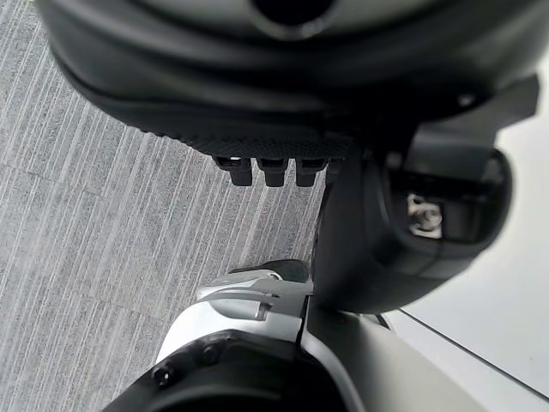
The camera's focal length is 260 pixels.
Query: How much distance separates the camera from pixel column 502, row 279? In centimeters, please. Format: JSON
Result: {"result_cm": 23.8}
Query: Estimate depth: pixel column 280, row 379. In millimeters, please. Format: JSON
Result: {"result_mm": 67}
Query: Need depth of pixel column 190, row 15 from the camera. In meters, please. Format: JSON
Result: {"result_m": 0.038}
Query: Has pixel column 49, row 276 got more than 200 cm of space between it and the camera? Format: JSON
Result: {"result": false}
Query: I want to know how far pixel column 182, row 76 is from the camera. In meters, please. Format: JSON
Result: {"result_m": 0.045}
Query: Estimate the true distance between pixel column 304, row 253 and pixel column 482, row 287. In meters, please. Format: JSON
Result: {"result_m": 0.375}
